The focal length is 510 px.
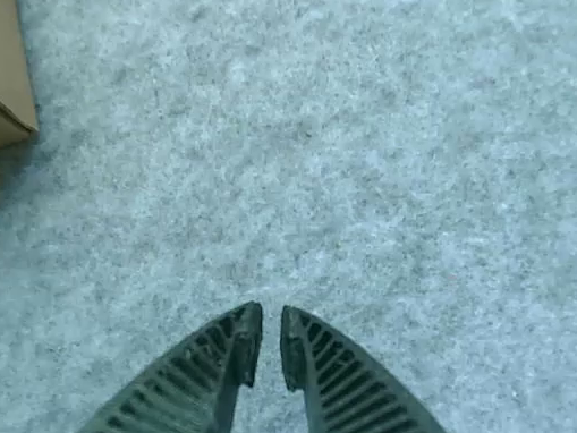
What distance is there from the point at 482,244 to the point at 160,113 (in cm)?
10.7

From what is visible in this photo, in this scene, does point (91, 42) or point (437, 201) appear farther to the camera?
point (91, 42)

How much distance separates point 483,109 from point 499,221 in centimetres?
3.5

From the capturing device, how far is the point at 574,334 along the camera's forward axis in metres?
0.134

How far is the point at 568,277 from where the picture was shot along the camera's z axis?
5.42 inches

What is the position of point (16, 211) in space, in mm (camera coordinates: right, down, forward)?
(-85, -2, 163)

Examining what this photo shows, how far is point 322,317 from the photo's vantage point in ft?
0.470

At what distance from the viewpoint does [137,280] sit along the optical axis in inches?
5.99

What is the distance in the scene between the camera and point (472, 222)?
0.145 metres

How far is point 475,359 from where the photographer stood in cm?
13.5

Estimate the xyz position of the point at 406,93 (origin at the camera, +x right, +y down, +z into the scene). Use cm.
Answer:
(3.6, -3.8, 15.7)

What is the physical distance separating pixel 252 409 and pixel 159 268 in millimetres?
49

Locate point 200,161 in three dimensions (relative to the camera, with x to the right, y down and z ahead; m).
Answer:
(-0.027, -0.017, 0.160)

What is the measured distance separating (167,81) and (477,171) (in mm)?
102

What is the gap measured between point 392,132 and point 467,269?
0.152 ft

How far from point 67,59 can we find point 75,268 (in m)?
0.072

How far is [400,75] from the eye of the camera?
0.159 meters

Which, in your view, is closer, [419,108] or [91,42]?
[419,108]

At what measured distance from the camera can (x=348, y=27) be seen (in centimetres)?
16.6

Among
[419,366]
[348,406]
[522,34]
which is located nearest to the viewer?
[348,406]

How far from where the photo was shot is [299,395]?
0.139 metres

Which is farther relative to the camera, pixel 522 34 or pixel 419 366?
pixel 522 34

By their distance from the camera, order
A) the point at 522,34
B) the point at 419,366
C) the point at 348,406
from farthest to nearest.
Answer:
the point at 522,34 → the point at 419,366 → the point at 348,406
